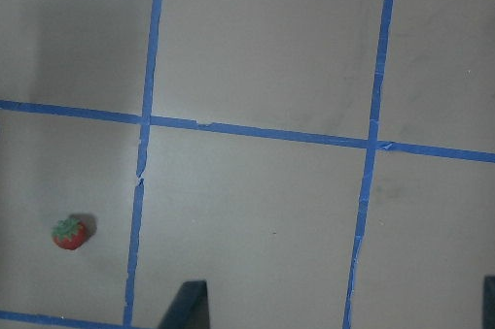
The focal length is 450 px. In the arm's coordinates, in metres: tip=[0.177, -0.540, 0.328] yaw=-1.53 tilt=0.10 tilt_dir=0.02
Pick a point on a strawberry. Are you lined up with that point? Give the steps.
Strawberry: at (68, 232)
Where the gripper would land: (323, 177)
Gap right in the image ≈ -0.265 m
Gap up in the image ≈ -0.049 m
Image right, in the arm's axes = (cos(yaw), sin(yaw)) = (cos(-1.53), sin(-1.53)) = (0.041, -0.999)
Image up, in the arm's axes = (-sin(yaw), cos(yaw)) = (0.999, 0.041)
Move = gap right * image right + gap up * image up = -0.265 * (0.041, -0.999) + (-0.049) * (0.999, 0.041) = (-0.060, 0.263) m
Goal = tip + move = (0.177, -0.540) + (-0.060, 0.263) = (0.117, -0.277) m
Distance to move = sqrt((-0.060)^2 + 0.263^2) = 0.270 m
Lined up (within 0.02 m)? 0.270 >= 0.02, so no
